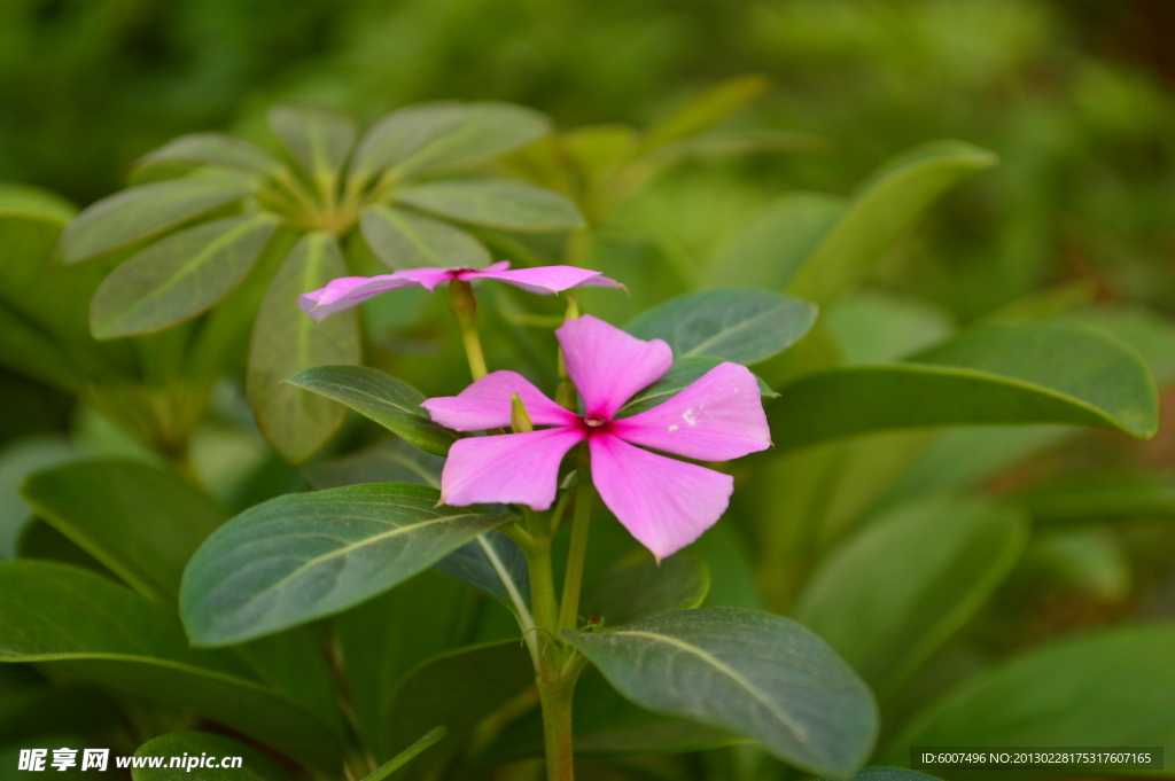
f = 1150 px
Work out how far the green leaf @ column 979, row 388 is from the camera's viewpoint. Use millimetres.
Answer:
183mm.
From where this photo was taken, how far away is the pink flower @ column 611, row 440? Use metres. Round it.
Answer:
0.14m.
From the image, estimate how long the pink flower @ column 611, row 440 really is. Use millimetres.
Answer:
41mm.
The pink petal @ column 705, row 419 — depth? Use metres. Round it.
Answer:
0.14m.
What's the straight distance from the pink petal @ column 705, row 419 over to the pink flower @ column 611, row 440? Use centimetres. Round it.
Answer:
1cm.
